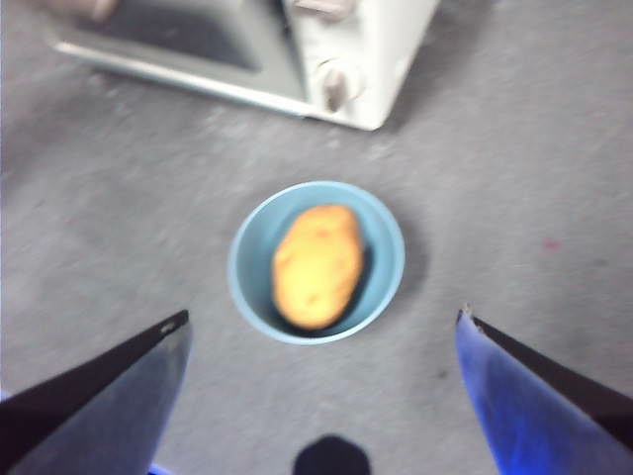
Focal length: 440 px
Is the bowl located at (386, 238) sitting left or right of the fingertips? right
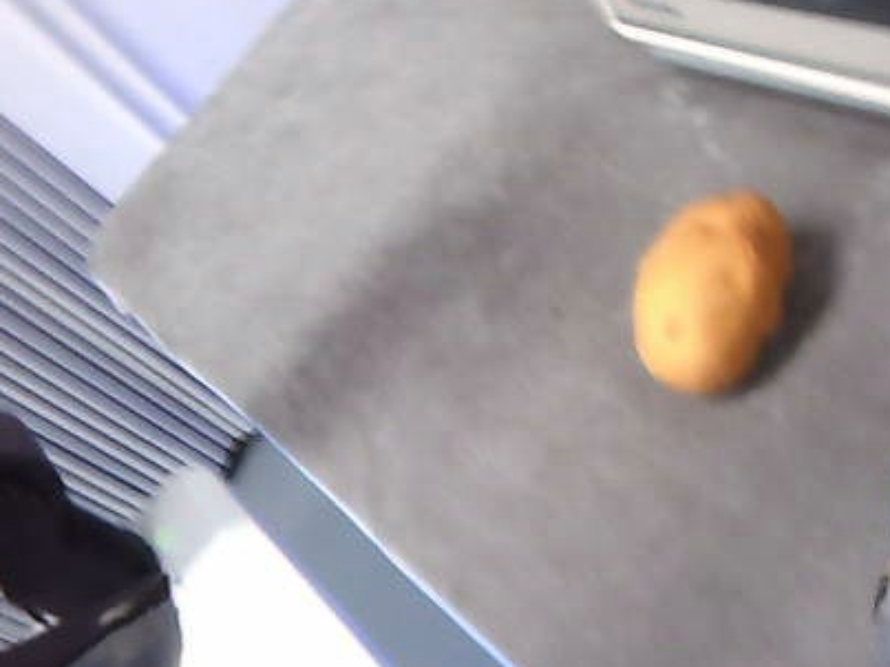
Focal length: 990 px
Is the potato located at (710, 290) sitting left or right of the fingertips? right
